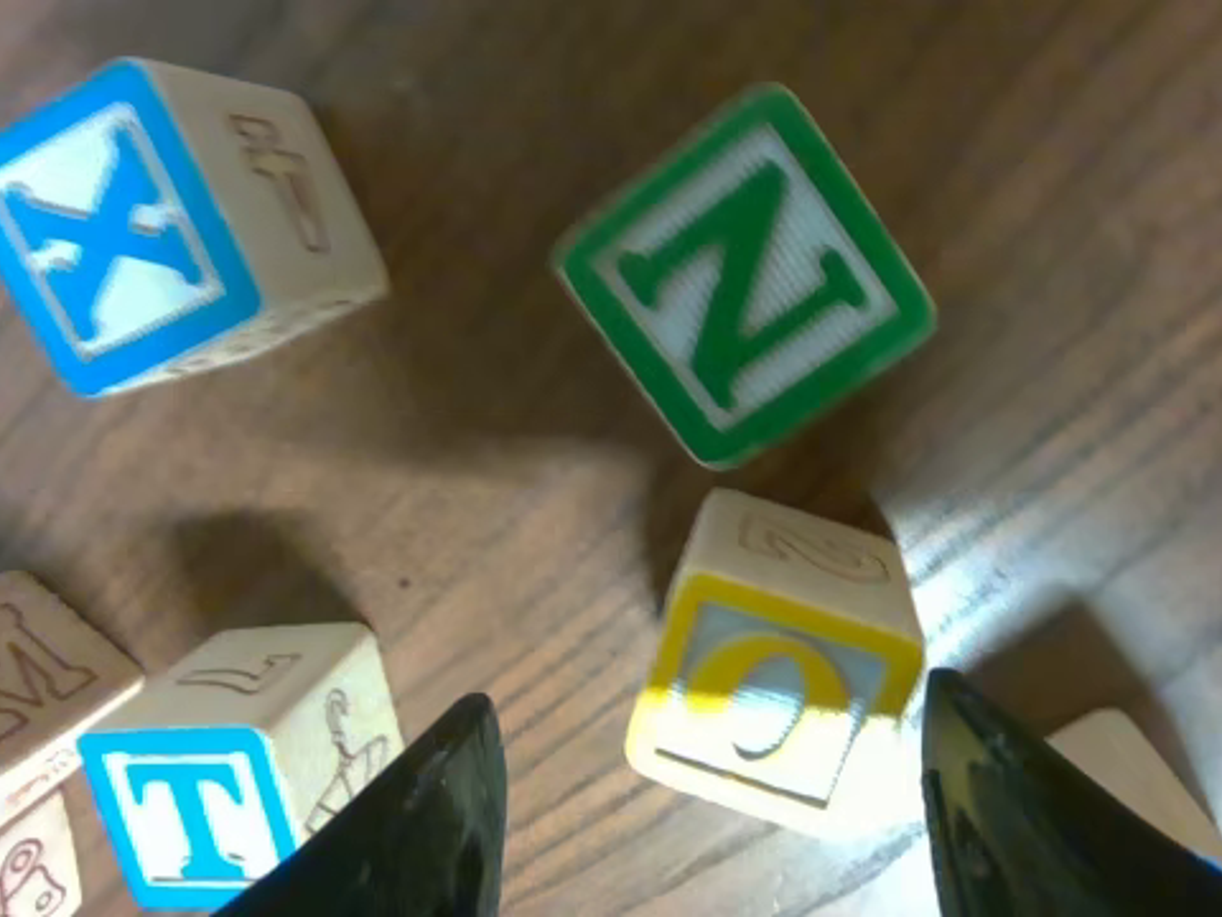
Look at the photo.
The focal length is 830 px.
Tell me the width of the block seen at x=739, y=278 in the real world. (in millimeters) A rough figure will do. Say it as you would aloud.
Answer:
Twenty-nine millimetres.
gripper aperture needed for the yellow cube seen at x=790, y=650 (millimeters)? A rough figure will do. Say it as you would aloud.
Answer:
Twenty-nine millimetres.
How much distance separates the camera from the yellow cube seen at x=790, y=650 (millimeters)? A rough figure will do. Say it as you would aloud.
Answer:
Ninety-six millimetres.
I need the actual distance from the yellow cube seen at x=790, y=650 to the block seen at x=739, y=278, not the on-screen one. (in millimeters) A rough figure will do. Say it as you would aloud.
Answer:
Forty-three millimetres.
